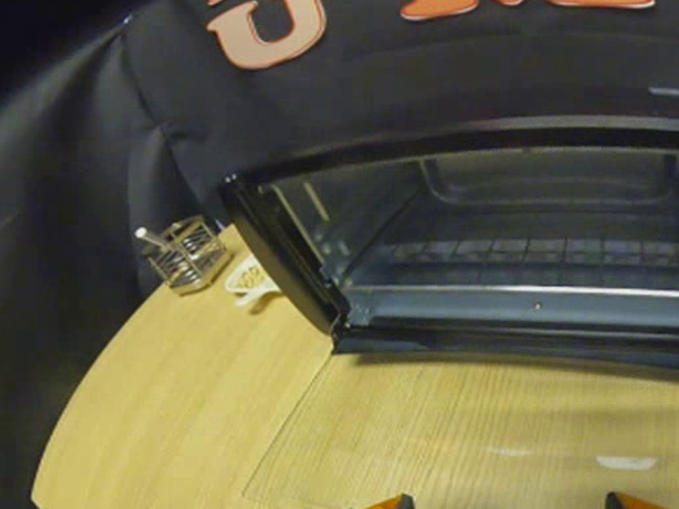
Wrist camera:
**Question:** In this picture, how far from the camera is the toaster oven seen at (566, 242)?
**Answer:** ~0.306 metres

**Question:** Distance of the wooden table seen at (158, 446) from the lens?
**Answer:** ~0.361 metres

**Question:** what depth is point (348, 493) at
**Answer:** ~0.232 metres

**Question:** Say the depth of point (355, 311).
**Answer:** ~0.332 metres

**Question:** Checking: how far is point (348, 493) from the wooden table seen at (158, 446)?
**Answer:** ~0.231 metres

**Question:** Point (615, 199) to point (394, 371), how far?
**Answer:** ~0.266 metres

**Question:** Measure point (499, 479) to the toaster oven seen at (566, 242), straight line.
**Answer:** ~0.214 metres

